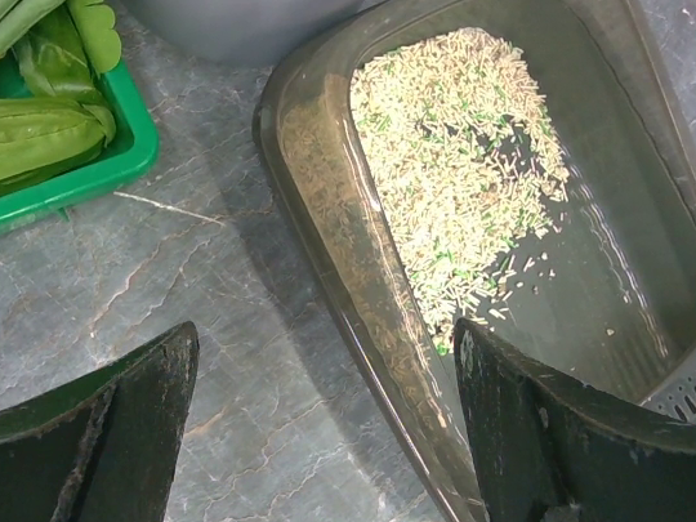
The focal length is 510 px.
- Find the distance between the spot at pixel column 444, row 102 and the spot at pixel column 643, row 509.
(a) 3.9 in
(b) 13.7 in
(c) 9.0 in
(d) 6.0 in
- b
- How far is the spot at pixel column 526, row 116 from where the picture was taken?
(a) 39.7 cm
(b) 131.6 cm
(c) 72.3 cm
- a
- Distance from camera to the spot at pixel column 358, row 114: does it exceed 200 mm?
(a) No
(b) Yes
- b
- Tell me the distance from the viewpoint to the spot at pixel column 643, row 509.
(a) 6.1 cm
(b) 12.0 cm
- a
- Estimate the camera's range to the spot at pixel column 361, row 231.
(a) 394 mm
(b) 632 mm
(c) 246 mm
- c
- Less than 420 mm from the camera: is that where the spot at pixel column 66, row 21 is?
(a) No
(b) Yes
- b
